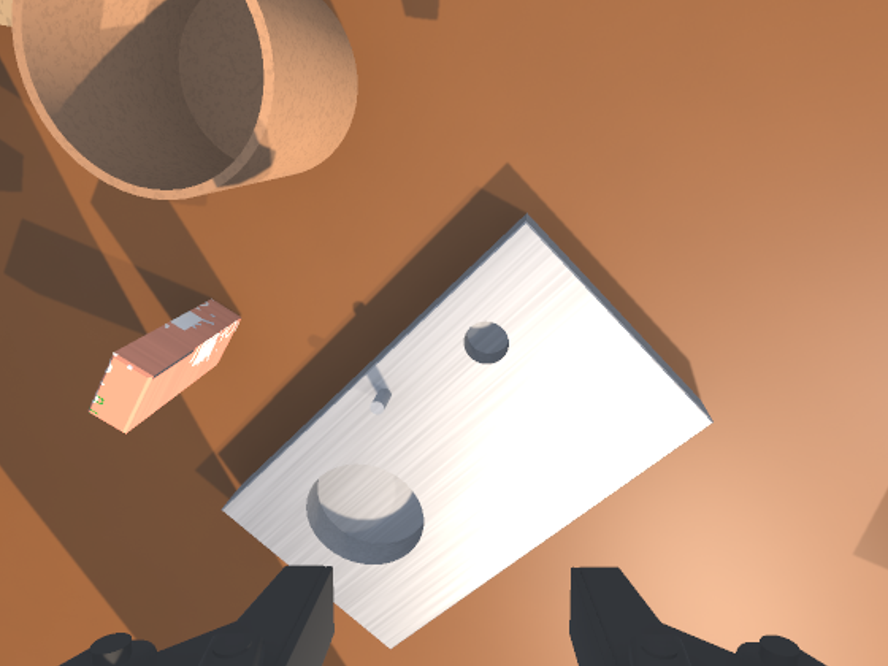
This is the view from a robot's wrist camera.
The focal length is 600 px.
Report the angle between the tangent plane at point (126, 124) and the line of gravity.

0°

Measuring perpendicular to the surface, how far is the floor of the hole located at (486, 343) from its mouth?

1 cm

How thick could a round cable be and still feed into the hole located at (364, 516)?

4 cm

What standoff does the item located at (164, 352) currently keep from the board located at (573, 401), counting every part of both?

4 cm

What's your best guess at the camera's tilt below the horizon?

69°

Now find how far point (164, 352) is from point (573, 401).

12 cm

